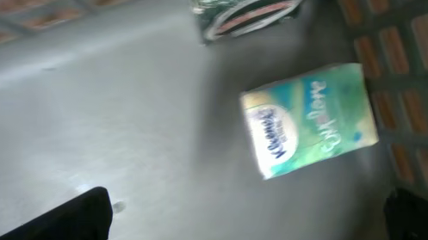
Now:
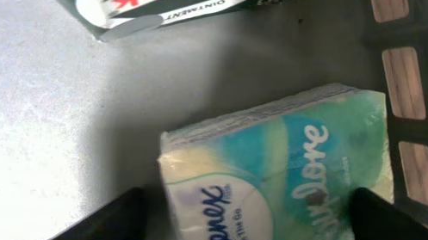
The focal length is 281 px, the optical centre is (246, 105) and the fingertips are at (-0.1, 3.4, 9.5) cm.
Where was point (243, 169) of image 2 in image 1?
[280, 102]
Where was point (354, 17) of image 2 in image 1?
[336, 24]
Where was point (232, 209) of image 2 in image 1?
[276, 122]
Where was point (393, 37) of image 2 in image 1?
[357, 32]
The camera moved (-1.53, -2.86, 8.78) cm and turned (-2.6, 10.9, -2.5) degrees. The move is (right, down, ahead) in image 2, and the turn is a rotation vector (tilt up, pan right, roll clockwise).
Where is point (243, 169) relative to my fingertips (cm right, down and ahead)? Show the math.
Match in image 1: (280, 102)
Lens distortion: small
Without the rotation = (280, 102) rotated by (2.6, -10.9, 2.5) degrees = (227, 90)
Disparity in y = 90 - 169 = -79 px
Pixels from centre = 90 - 105 = -15 px
Depth = (focal length * move down - pixels from centre * move ahead) / disparity = (281 * (-2.86) - (-15) * 8.78) / (-79) = (-803.66 - (-131.7)) / (-79) = -671.96 / (-79) = 8.5 cm
Right of the camera = (x - centre x) * depth / focal length = (243 - 246) * 8.5 / 281 = -0.1 cm
Down from the camera = (y - centre y) * depth / focal length = (169 - 105) * 8.5 / 281 = 1.9 cm
Offset = (right, down, depth) - fingertips = (-0.1, 1.9, 8.5) - (-0.1, 3.4, 9.5) = (0.0, -1.5, -1.0) cm
Between the fingers? maybe
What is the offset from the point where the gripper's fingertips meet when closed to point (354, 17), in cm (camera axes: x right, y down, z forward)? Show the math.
Match in image 1: (336, 24)
Lens distortion: small
Without the rotation = (336, 24) rotated by (2.6, -10.9, 2.5) degrees = (284, 16)
Disparity in x = 284 - 354 = -70 px
Pixels from centre = 284 - 246 = 38 px
Depth = (focal length * move right - pixels from centre * move ahead) / disparity = (281 * (-1.53) - 38 * 8.78) / (-70) = (-429.93 - 333.64) / (-70) = -763.57 / (-70) = 10.9 cm
Right of the camera = (x - centre x) * depth / focal length = (354 - 246) * 10.9 / 281 = 4.2 cm
Down from the camera = (y - centre y) * depth / focal length = (17 - 105) * 10.9 / 281 = -3.4 cm
Offset = (right, down, depth) - fingertips = (4.2, -3.4, 10.9) - (-0.1, 3.4, 9.5) = (4.3, -6.8, 1.4) cm
Between the fingers? no
